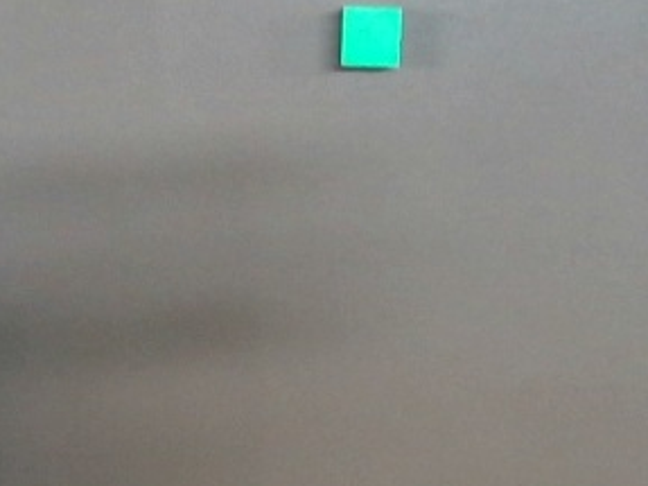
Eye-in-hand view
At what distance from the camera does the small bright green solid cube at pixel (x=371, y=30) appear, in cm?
~52.9 cm

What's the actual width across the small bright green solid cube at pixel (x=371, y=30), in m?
~0.036 m

